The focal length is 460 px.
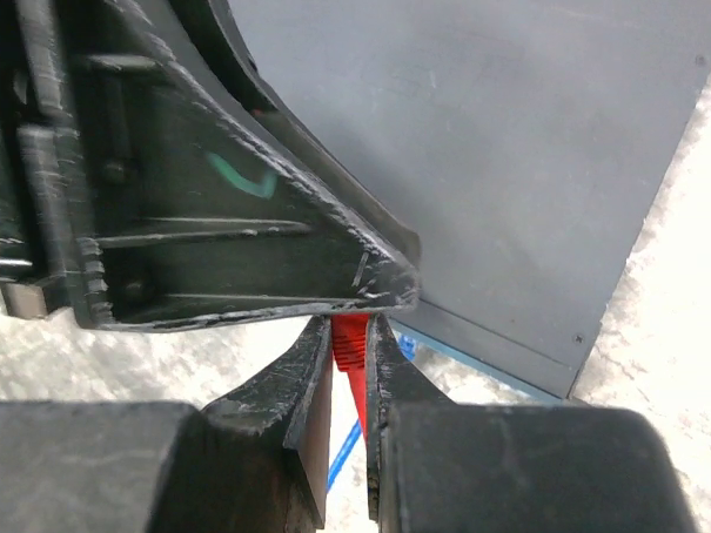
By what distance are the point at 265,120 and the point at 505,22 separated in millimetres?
192

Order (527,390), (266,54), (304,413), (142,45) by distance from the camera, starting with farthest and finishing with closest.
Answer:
1. (266,54)
2. (527,390)
3. (142,45)
4. (304,413)

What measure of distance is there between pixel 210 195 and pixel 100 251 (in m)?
0.03

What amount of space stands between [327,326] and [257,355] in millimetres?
196

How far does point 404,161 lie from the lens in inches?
10.20

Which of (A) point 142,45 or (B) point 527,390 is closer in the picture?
(A) point 142,45

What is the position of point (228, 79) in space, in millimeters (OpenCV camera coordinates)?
(-36, -53, 130)

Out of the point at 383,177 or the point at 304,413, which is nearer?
the point at 304,413

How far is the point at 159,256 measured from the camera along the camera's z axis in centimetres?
12.4

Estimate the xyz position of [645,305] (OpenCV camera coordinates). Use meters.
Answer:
(0.165, 0.022, 0.256)

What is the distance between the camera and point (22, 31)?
0.10 meters

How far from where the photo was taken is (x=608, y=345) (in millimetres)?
258

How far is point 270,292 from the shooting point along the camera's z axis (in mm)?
128

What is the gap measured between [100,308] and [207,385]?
218 millimetres

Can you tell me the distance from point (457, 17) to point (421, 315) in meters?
0.17

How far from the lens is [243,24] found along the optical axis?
0.30m

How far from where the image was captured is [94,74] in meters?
0.10

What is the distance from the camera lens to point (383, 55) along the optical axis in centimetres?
27.2

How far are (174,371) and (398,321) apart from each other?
17.4 cm

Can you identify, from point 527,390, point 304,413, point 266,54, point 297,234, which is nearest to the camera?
point 304,413

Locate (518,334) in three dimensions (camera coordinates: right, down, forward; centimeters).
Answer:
(8.2, 3.4, 23.0)

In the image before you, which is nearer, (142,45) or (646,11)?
(142,45)

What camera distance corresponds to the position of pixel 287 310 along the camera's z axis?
126mm
